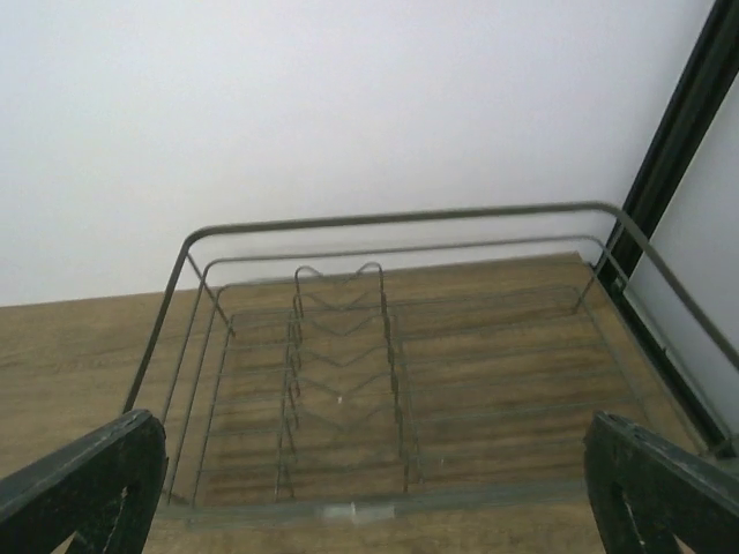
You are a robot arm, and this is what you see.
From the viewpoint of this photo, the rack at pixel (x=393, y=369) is 0.43m away.
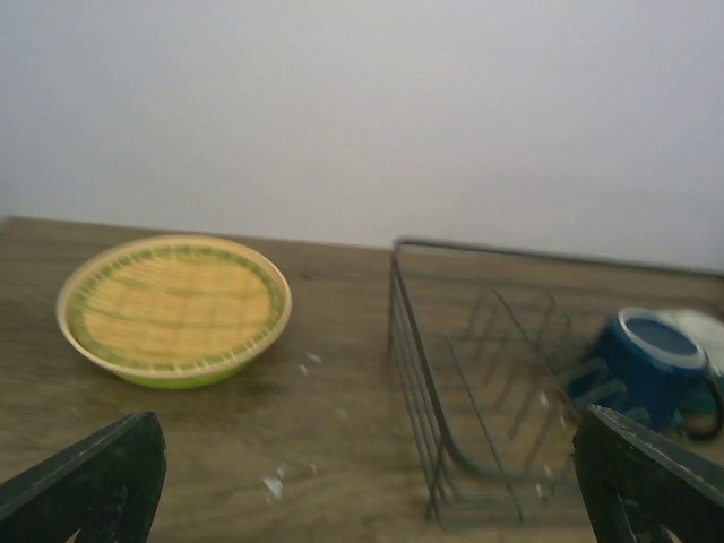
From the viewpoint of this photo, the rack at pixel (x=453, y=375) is 0.45m away.
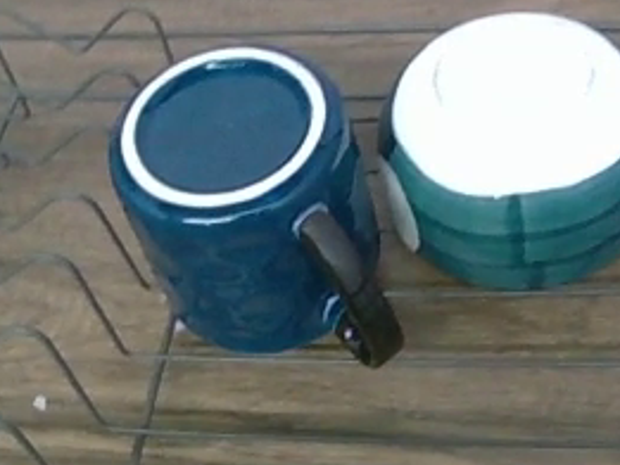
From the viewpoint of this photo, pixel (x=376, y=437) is 0.36m away.
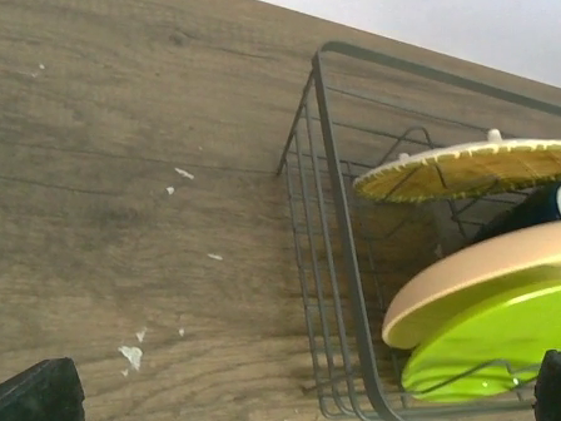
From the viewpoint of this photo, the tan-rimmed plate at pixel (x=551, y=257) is 0.21m away.
